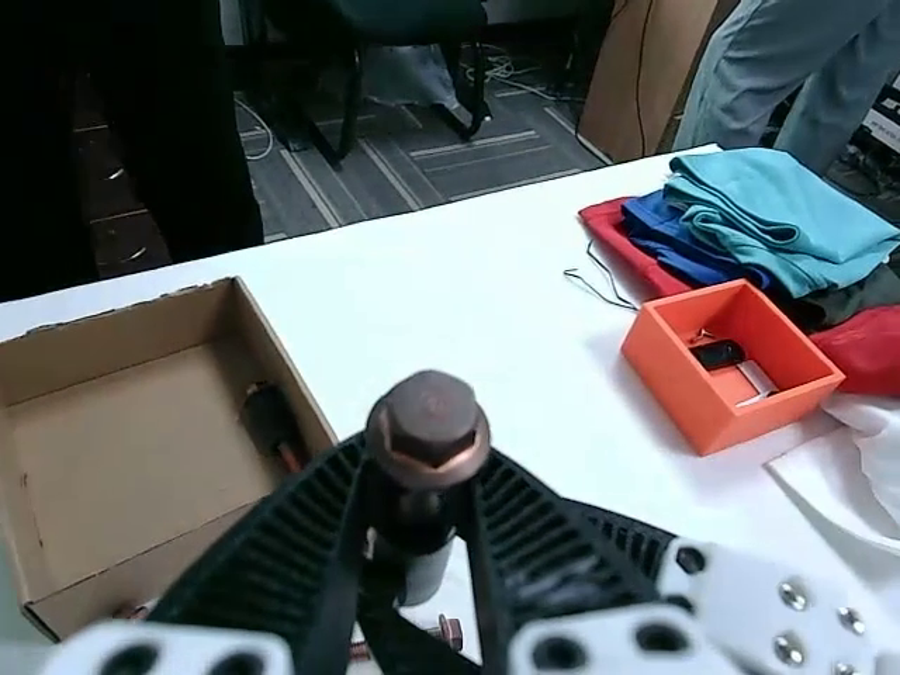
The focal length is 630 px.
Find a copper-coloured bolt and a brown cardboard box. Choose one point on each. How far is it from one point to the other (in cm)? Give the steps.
Copper-coloured bolt: at (426, 429), depth ≈ 11.4 cm
Brown cardboard box: at (130, 457), depth ≈ 37.6 cm
Offset in the image plane ≈ 19.3 cm
Depth offset = 37.6 − 11.4 = 26.2 cm
Straight-line distance = √(offset in the image plane² + depth offset²) = √(19.3² + 26.2²) = 32.5 cm
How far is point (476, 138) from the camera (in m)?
2.120
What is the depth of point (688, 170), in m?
0.562
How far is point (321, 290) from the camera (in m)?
0.491
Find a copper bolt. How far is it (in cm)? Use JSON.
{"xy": [447, 625], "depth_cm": 32.4}
